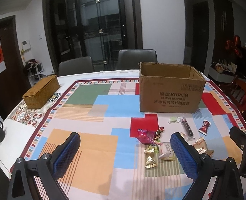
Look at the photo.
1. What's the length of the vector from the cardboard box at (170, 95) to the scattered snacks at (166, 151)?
189 millimeters
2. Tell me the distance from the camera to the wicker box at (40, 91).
502 millimeters
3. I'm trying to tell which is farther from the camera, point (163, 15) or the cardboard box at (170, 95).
point (163, 15)
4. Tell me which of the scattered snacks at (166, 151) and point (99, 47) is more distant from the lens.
point (99, 47)
